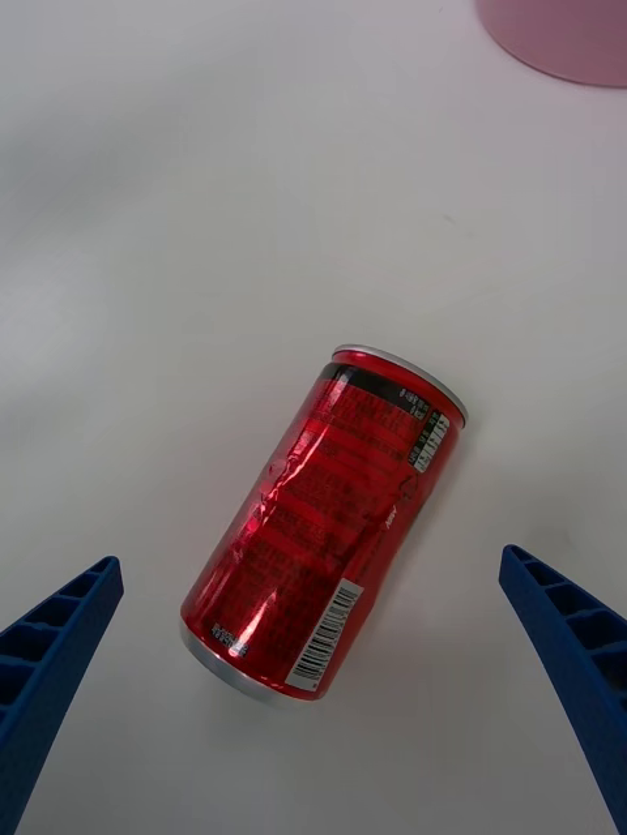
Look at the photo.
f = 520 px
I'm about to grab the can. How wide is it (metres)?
0.048 meters

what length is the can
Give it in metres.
0.106 meters

